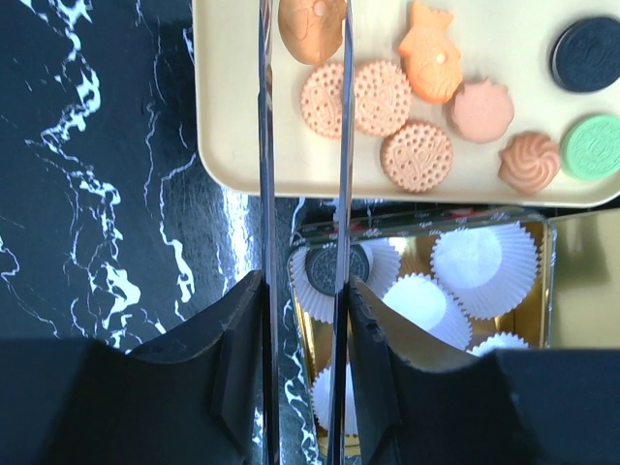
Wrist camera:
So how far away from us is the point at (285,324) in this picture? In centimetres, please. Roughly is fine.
31 centimetres
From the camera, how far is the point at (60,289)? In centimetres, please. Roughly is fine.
31 centimetres
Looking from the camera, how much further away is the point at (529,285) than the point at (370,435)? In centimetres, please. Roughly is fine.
17 centimetres
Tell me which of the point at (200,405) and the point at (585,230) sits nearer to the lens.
The point at (200,405)
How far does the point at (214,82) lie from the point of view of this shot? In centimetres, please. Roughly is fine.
26 centimetres
